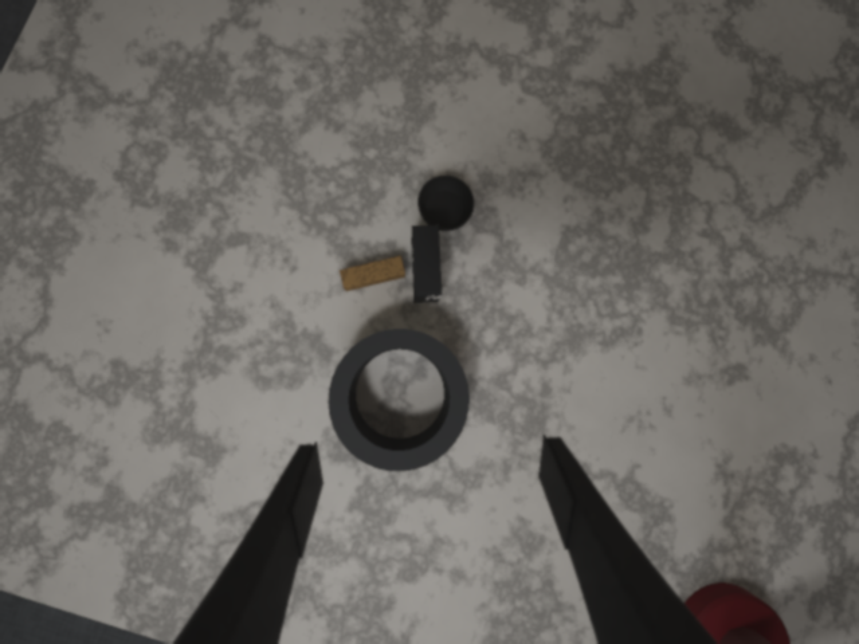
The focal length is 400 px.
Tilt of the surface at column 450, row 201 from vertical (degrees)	89
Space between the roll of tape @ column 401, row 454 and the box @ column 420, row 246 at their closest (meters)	0.027
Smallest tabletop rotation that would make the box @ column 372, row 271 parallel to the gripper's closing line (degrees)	13
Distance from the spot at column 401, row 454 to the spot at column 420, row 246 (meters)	0.160
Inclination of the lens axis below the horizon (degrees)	84
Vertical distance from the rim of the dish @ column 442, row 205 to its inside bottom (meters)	0.014
